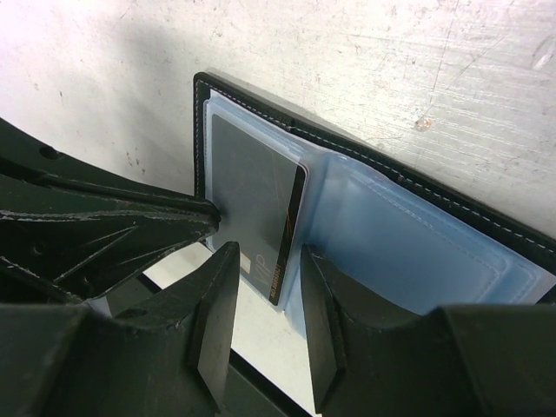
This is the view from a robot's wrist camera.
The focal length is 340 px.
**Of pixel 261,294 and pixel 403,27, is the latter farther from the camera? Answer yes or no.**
No.

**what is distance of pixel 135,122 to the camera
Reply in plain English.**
It's about 21.4 centimeters away.

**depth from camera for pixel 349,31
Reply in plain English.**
It's about 10.7 centimeters away.

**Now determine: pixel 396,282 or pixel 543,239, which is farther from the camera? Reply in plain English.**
Farther: pixel 396,282

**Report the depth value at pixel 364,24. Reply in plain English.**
10.3 centimeters, roughly.

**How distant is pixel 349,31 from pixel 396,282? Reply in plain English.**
About 8.5 centimeters, straight-line.

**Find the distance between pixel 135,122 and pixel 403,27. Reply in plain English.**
I'd say 17.2 centimeters.

